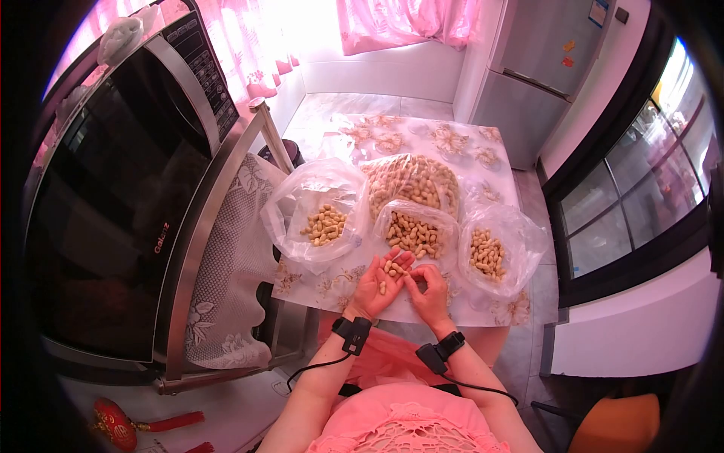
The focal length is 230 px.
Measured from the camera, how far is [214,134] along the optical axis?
0.27 m

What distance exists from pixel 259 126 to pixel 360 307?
423mm

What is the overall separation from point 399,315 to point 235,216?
39.3cm

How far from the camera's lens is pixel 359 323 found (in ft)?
1.23

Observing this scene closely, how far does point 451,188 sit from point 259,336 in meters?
0.64

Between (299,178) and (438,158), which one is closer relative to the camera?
(299,178)

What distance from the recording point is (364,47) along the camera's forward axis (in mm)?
1199

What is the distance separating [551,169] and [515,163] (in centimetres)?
27.2

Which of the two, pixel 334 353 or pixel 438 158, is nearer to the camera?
pixel 334 353

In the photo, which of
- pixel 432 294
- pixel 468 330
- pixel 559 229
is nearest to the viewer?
pixel 432 294

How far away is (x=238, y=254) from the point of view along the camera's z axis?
376 millimetres

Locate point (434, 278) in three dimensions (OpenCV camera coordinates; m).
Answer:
(0.115, 0.108, 0.424)

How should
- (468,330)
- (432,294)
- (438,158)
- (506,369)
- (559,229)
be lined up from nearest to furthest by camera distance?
(432,294) < (468,330) < (438,158) < (506,369) < (559,229)

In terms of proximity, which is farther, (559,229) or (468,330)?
(559,229)

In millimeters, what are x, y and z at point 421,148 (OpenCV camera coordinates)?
(139, -216, 651)

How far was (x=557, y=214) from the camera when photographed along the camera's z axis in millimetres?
1108

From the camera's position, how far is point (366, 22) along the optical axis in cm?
103.6

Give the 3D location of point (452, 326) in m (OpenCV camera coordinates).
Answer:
(0.150, 0.203, 0.400)

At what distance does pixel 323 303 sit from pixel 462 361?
309 millimetres

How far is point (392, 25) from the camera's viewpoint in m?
1.07

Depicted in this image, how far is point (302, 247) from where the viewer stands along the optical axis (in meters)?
0.47

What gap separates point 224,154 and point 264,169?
5.79 inches

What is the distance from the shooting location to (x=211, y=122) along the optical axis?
9.98 inches
